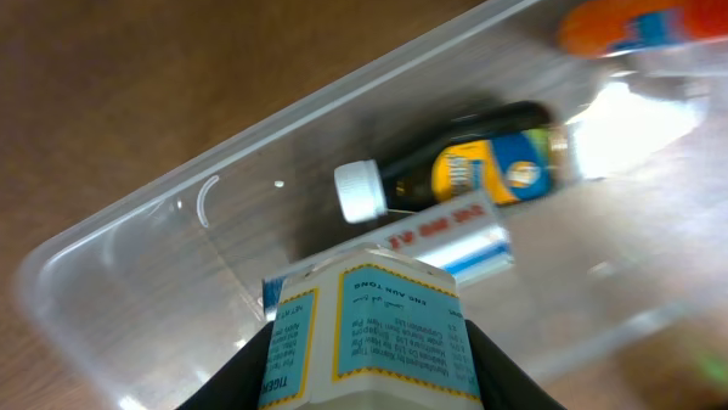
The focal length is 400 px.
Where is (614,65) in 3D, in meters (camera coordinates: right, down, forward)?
(0.141, -0.079, 0.216)

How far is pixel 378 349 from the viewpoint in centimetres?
6.7

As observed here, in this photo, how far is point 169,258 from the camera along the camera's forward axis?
0.234 metres

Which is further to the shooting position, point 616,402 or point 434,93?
point 616,402

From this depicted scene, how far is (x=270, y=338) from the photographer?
0.274ft

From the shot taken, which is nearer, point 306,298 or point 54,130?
point 306,298

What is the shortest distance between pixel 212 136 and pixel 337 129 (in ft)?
0.220

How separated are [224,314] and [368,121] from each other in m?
0.149

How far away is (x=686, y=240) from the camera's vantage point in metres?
0.258

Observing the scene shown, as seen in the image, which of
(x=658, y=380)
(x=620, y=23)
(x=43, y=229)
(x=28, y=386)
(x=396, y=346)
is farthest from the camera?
(x=658, y=380)

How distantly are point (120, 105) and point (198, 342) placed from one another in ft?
0.488

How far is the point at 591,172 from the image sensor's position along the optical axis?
0.776ft

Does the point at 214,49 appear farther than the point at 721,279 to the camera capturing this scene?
No

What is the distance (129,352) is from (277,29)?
0.216 metres

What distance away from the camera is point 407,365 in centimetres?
6.7

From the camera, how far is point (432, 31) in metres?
0.204

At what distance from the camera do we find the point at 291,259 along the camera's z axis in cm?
24.0

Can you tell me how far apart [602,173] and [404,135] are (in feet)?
0.416

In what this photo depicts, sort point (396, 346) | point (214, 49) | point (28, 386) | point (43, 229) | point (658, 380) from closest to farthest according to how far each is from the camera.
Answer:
point (396, 346) → point (214, 49) → point (43, 229) → point (28, 386) → point (658, 380)

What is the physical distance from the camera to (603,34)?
171 millimetres

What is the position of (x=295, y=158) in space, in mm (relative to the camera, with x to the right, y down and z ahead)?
(-38, -26, 220)

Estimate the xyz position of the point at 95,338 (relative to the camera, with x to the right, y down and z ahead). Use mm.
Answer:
(-166, 83, 247)
